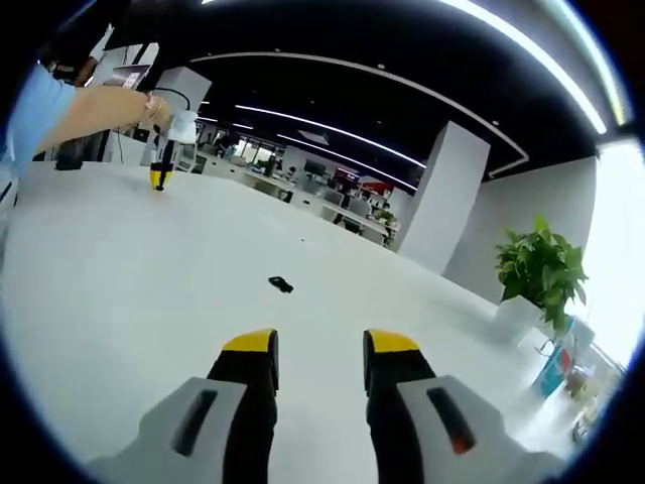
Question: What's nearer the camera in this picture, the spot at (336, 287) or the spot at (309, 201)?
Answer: the spot at (336, 287)

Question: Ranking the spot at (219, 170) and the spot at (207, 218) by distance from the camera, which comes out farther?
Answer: the spot at (219, 170)

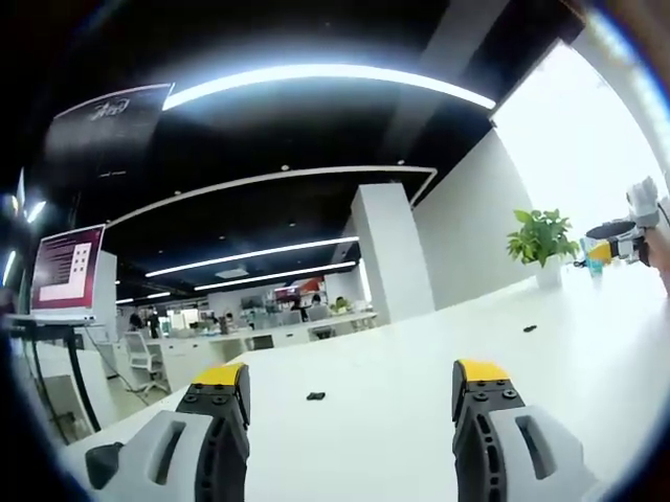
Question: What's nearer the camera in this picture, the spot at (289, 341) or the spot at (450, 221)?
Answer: the spot at (289, 341)

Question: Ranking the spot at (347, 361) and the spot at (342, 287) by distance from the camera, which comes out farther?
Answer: the spot at (342, 287)

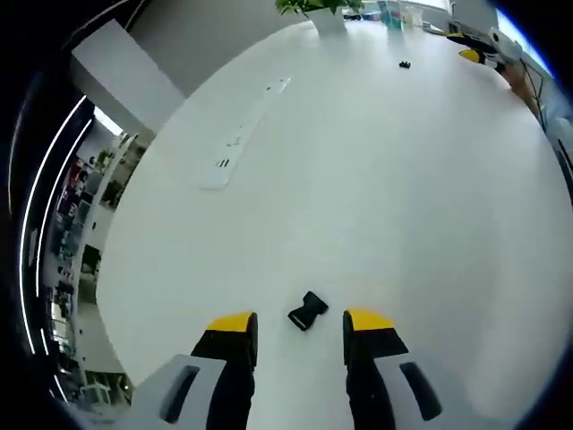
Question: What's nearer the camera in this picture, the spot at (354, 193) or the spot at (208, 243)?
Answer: the spot at (354, 193)

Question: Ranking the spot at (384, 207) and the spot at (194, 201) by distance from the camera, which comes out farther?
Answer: the spot at (194, 201)

